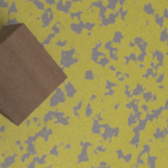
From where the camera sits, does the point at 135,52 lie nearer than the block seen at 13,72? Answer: no
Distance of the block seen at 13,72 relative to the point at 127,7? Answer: around 9.0 centimetres
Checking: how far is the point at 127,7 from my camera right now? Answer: around 21.9 centimetres
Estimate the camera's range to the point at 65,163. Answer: around 21.2 centimetres
